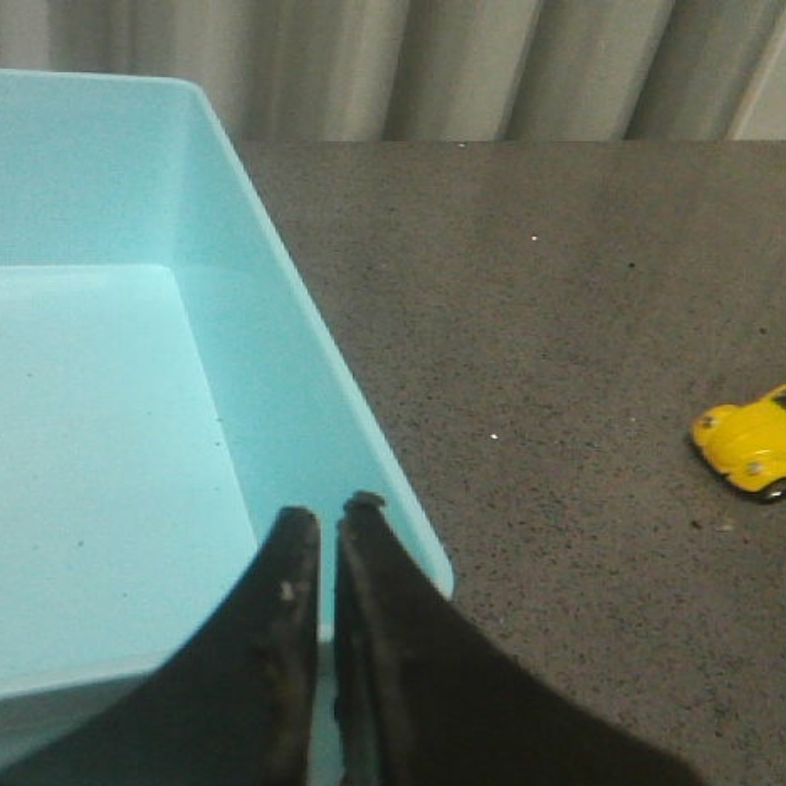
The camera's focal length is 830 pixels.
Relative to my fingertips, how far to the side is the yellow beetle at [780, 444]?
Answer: 20.4cm right.
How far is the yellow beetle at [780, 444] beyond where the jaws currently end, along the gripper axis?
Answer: 23.4cm ahead.
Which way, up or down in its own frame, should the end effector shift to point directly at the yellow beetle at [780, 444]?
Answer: Go down.
